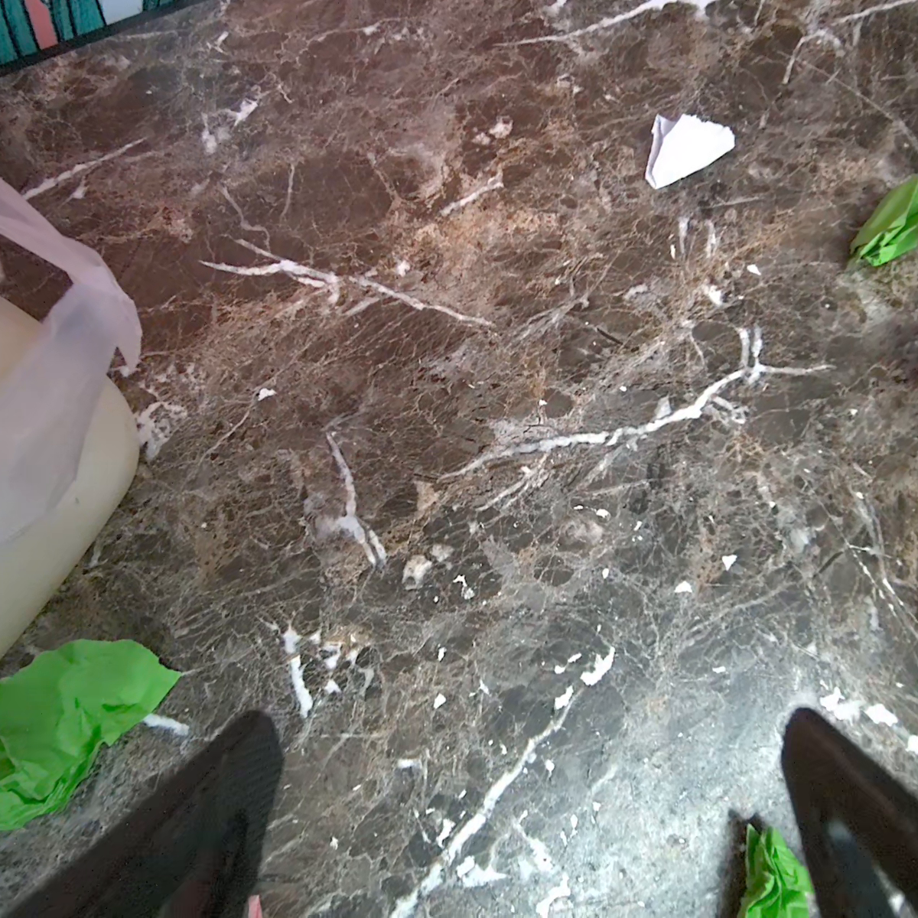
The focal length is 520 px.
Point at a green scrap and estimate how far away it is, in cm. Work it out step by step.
Pixel: (63, 709)
Opposite edges: (8, 677), (95, 757)
Apparent size = √((95 − 8)² + (757 − 677)²) = 118 px
Actual size ≈ 5.2 cm
Distance from the camera = focal length × actual size ÷ apparent size = 520 × 5.2 ÷ 118 = 22.9 cm
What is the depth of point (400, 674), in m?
0.252
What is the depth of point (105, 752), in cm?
23.9
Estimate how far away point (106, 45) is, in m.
0.325
